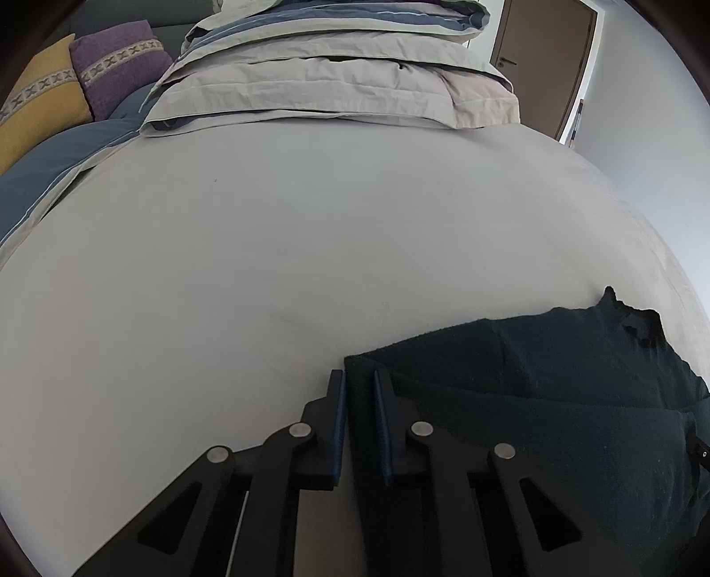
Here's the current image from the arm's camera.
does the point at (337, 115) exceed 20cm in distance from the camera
yes
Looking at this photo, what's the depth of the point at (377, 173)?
25.0cm
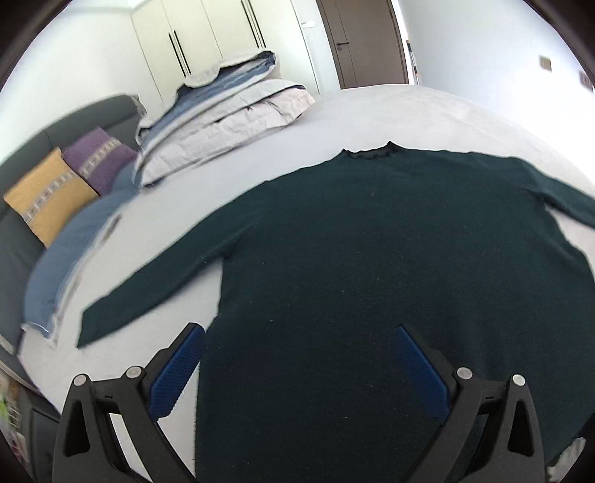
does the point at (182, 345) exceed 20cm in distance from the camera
no
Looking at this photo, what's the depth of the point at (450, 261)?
19.3cm
